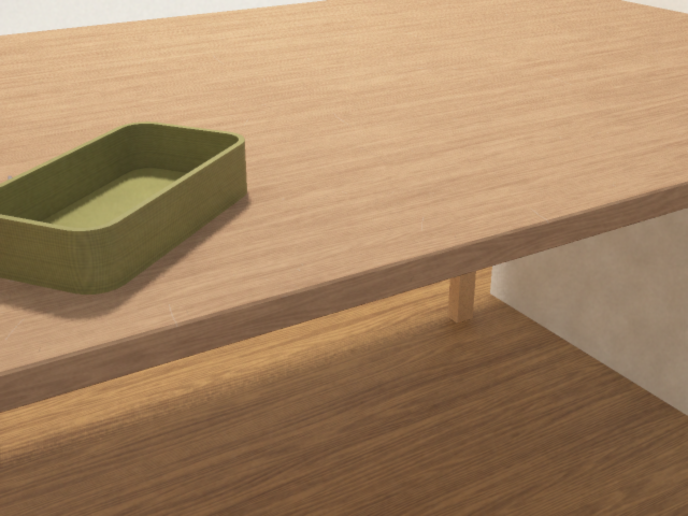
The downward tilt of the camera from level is 26 degrees.
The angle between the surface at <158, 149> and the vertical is 0 degrees.
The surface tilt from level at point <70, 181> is 90 degrees.
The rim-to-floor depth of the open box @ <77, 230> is 2 inches.
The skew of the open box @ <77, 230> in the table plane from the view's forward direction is 22 degrees.
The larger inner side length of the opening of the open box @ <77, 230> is 9 inches.
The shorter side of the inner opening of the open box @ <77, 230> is 5 inches.
